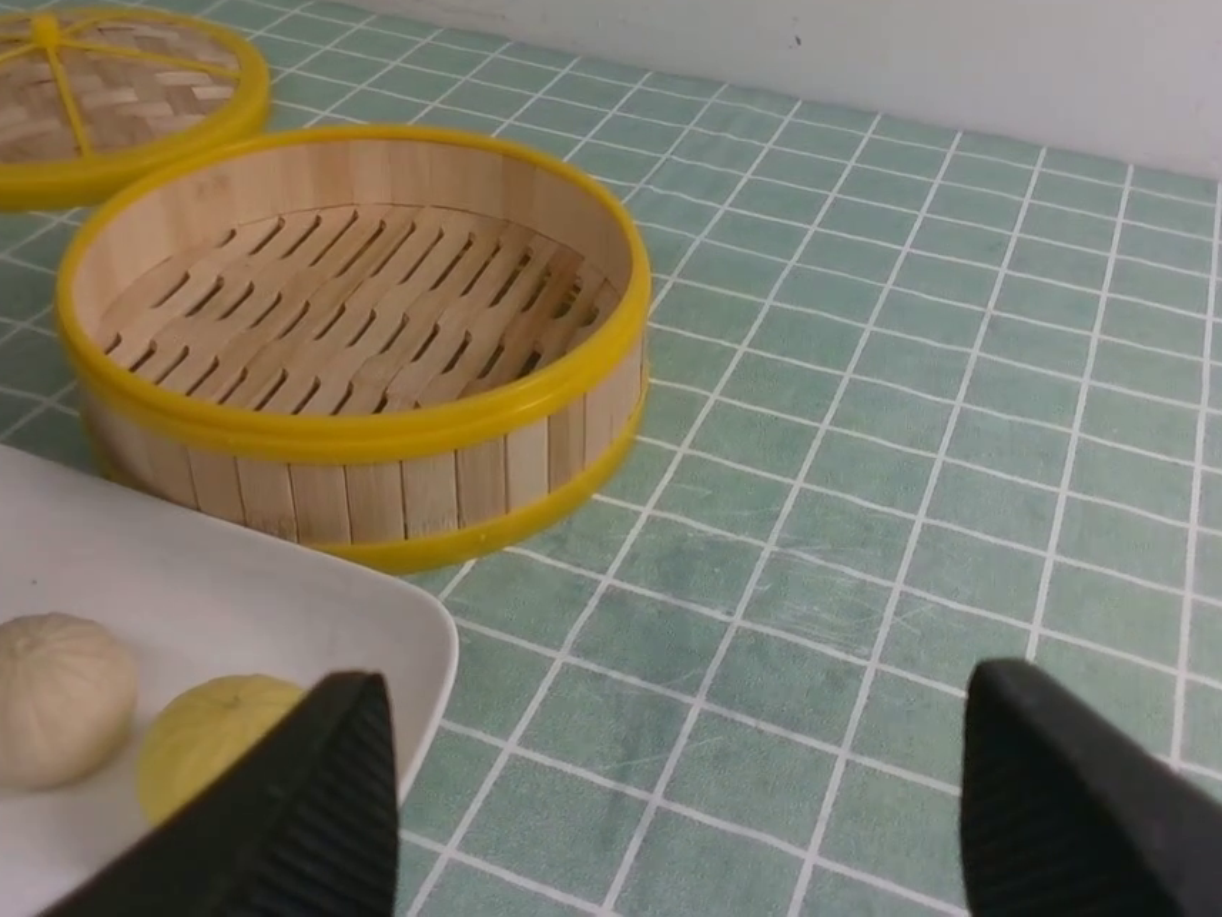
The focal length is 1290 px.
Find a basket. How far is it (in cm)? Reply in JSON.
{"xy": [351, 294], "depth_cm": 54.7}
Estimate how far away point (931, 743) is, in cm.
41.0
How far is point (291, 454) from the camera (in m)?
0.42
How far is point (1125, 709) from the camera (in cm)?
42.5
